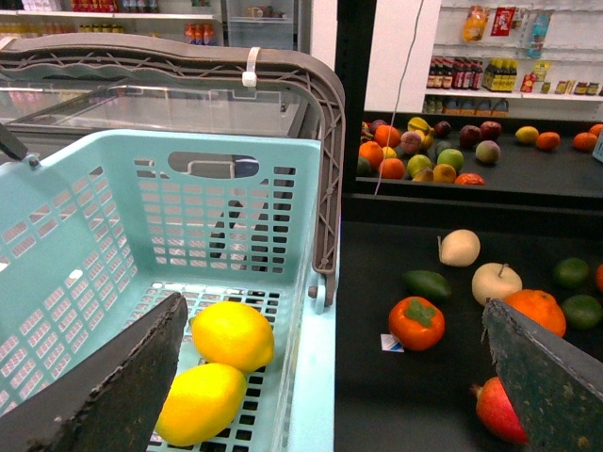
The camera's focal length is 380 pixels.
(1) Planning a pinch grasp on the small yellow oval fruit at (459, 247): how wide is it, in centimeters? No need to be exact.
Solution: 8
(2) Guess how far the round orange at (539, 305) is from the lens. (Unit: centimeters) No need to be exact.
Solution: 60
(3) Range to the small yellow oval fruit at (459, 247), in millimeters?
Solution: 788
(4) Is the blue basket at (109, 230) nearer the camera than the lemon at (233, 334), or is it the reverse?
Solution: lemon
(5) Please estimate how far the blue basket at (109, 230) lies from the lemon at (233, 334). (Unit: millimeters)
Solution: 200
